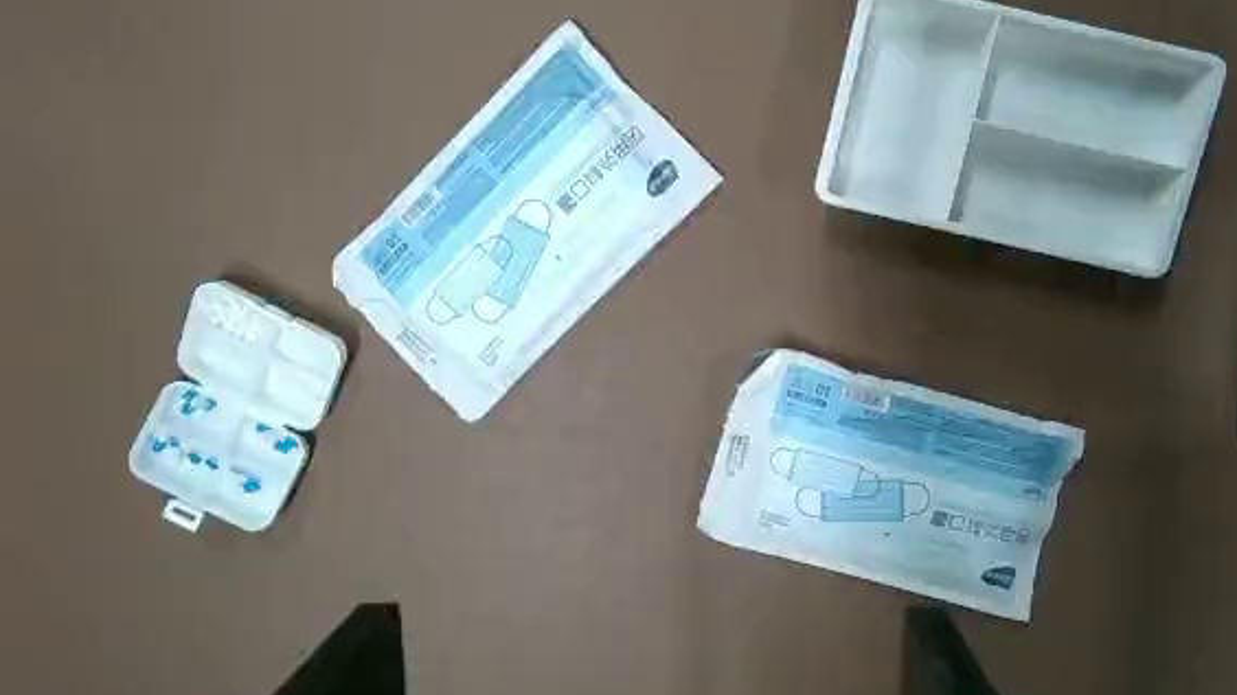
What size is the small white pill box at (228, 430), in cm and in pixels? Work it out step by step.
Physical size ≈ 17.4 cm
Endpoints: (189, 530), (277, 310)
Apparent size = √((277 − 189)² + (530 − 310)²) = 237 px
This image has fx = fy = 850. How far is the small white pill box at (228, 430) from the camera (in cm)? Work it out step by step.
Distance = focal length × physical size / apparent size = 850 × 17.4 / 237 = 62.4 cm
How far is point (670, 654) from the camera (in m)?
0.622
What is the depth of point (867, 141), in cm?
57.3
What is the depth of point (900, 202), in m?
0.578
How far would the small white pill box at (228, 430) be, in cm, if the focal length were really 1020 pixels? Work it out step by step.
Distance = focal length × physical size / apparent size = 1020 × 17.4 / 237 = 74.9 cm
